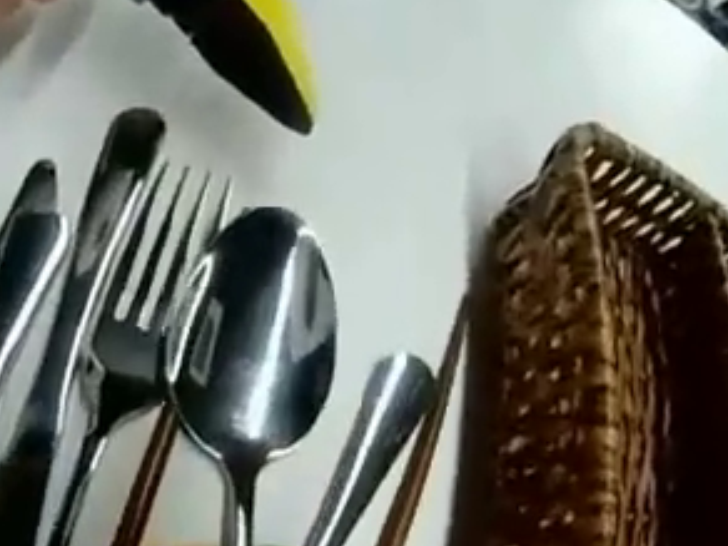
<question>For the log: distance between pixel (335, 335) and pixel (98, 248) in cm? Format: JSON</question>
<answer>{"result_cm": 7.3}</answer>
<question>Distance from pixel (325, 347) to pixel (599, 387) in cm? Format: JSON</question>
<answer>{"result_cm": 7.4}</answer>
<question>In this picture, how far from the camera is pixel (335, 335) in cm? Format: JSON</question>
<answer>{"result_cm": 14.9}</answer>
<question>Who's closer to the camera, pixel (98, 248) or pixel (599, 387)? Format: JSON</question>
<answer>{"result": "pixel (599, 387)"}</answer>
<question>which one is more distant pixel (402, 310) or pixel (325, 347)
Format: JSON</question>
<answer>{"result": "pixel (402, 310)"}</answer>
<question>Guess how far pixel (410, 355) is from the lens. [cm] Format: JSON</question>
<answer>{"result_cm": 16.0}</answer>
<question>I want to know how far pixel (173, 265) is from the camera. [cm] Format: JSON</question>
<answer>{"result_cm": 14.4}</answer>
